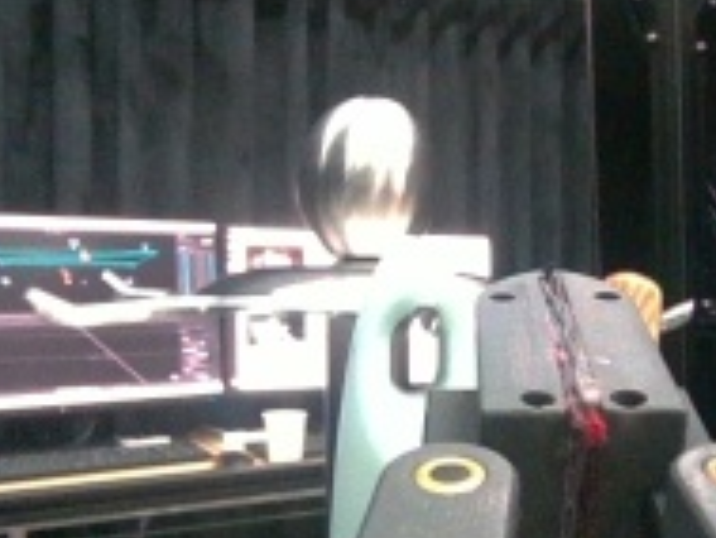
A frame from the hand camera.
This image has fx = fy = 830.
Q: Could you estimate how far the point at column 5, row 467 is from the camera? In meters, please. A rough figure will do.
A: 1.37 meters
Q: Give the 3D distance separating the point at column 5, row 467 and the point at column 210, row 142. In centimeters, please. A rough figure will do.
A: 95 centimeters
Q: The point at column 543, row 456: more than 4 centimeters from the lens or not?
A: Yes
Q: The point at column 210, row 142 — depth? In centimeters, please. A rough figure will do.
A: 206 centimeters
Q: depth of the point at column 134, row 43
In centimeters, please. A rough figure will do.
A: 199 centimeters
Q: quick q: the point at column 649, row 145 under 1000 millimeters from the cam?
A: No
